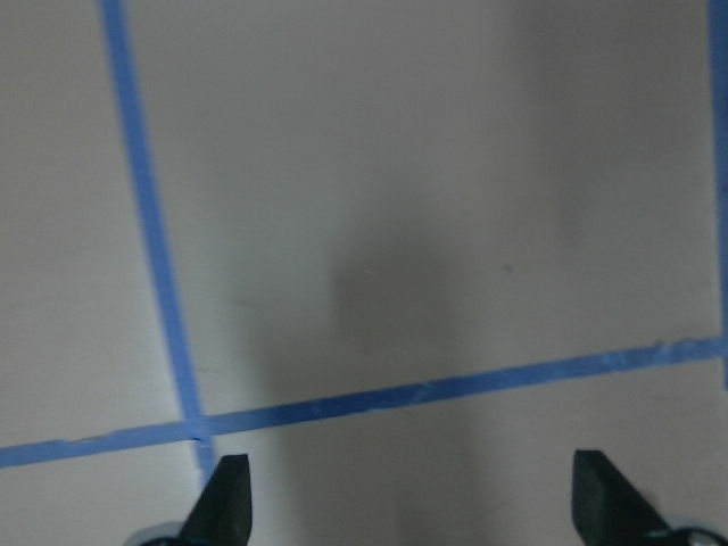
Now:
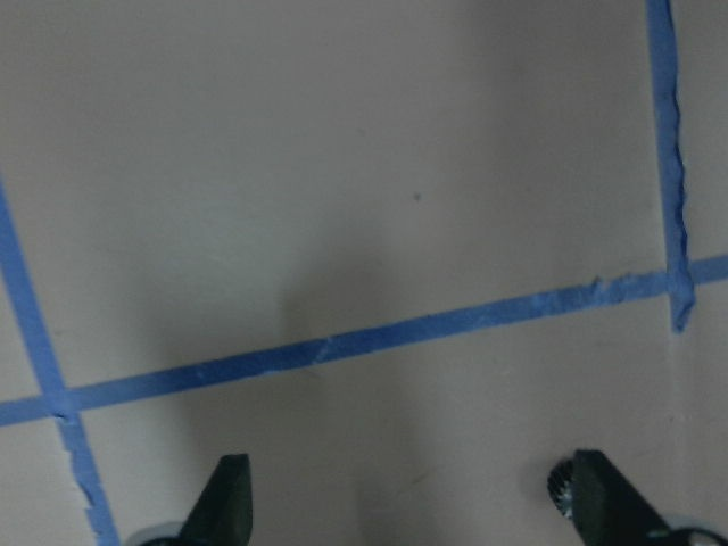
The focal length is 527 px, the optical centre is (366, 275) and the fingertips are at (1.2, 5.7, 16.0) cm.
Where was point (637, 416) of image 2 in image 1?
[690, 462]
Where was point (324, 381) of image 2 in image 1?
[419, 420]
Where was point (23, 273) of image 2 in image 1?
[177, 320]
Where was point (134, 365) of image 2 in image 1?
[261, 399]
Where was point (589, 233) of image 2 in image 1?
[654, 303]
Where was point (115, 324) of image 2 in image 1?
[248, 365]
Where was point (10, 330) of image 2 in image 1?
[164, 366]
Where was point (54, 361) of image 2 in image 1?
[195, 393]
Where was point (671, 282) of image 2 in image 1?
[725, 347]
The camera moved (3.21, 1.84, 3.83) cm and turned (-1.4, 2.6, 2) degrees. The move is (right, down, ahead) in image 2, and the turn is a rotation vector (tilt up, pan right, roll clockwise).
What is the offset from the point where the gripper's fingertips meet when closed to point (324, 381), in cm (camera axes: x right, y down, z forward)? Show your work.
Match in image 1: (419, 420)
Lens distortion: small
With the camera's turn undone = (419, 420) rotated by (1.4, -2.6, -2) degrees = (399, 404)
Disparity in x = 399 − 324 = 75 px
Pixels from centre = 399 − 366 = 33 px
Depth = (focal length × move right − pixels from centre × move ahead) ÷ disparity = (527 × 3.21 − 33 × 3.83) ÷ 75 = (1691.67 − 126.39) ÷ 75 = 1565.28 ÷ 75 = 20.9 cm
Right of the camera = (x − centre x) × depth ÷ focal length = (324 − 366) × 20.9 ÷ 527 = -1.7 cm
Down from the camera = (y − centre y) × depth ÷ focal length = (381 − 275) × 20.9 ÷ 527 = 4.2 cm
From the fingertips = (right, down, depth) − fingertips = (-1.7, 4.2, 20.9) − (1.2, 5.7, 16.0) = (-2.9, -1.5, 4.9) cm
Between the fingers? no
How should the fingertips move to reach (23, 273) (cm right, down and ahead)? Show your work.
Match in image 1: (177, 320)
Lens distortion: small
With the camera's turn undone = (177, 320) rotated by (1.4, -2.6, -2) degrees = (151, 315)
Disparity in x = 151 − 23 = 128 px
Pixels from centre = 151 − 366 = -215 px
Depth = (focal length × move right − pixels from centre × move ahead) ÷ disparity = (527 × 3.21 − (-215) × 3.83) ÷ 128 = (1691.67 − (-823.45)) ÷ 128 = 2515.12 ÷ 128 = 19.6 cm
Right of the camera = (x − centre x) × depth ÷ focal length = (23 − 366) × 19.6 ÷ 527 = -12.8 cm
Down from the camera = (y − centre y) × depth ÷ focal length = (273 − 275) × 19.6 ÷ 527 = -0.1 cm
From the fingertips = (right, down, depth) − fingertips = (-12.8, -0.1, 19.6) − (1.2, 5.7, 16.0) = (-14.0, -5.8, 3.6) cm
Between the fingers? no
